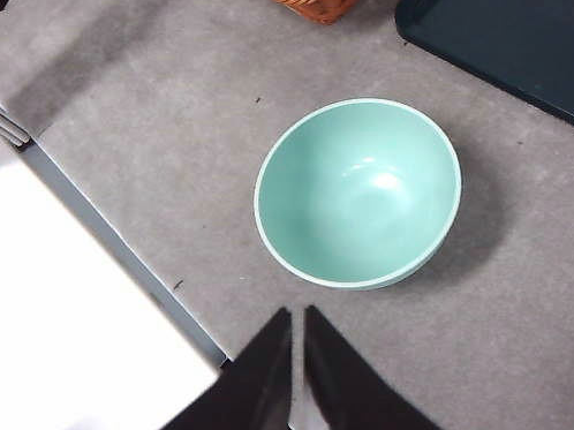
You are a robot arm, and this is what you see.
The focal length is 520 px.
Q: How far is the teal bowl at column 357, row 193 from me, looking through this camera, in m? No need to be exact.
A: about 0.35m
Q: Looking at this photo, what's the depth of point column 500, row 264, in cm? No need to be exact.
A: about 31cm
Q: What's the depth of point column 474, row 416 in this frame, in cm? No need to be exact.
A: about 28cm
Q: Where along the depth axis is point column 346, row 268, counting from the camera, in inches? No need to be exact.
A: about 13in
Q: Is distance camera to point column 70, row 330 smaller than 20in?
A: yes
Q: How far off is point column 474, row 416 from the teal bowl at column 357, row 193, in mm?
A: about 150mm
